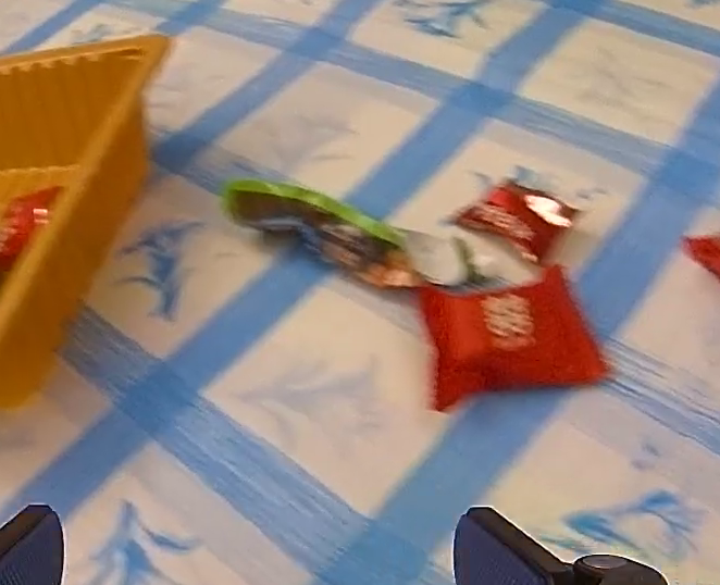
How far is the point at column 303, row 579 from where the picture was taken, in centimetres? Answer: 25.9
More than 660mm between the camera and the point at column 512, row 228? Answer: no
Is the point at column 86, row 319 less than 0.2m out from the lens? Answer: no
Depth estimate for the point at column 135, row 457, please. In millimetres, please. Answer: 304
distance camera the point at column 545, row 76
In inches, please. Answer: 16.3
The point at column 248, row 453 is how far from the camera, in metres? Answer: 0.296
